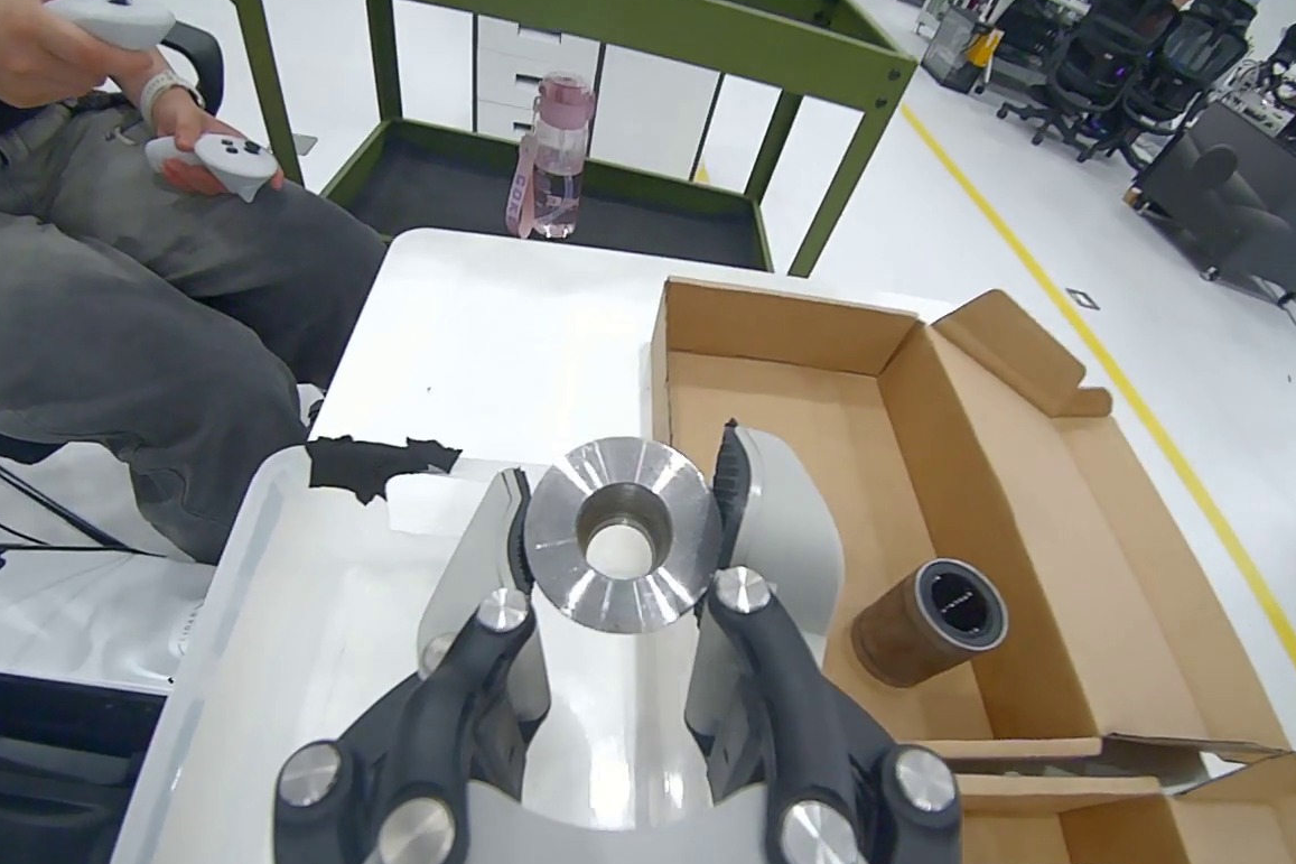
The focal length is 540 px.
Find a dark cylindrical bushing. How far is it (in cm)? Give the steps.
Position in the image: (945, 611)
Endpoints: (856, 654), (996, 588)
Span in pixels = √((996 - 856)² + (654 - 588)²) = 155 px
Actual span ≈ 8.6 cm
Distance from the camera = focal length · actual span / span in pixels = 540 · 8.6 / 155 = 30.0 cm
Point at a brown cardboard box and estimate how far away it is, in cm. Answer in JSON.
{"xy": [966, 438], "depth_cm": 36.6}
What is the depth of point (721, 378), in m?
0.443
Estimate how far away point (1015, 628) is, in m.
0.304
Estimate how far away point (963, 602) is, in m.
0.286
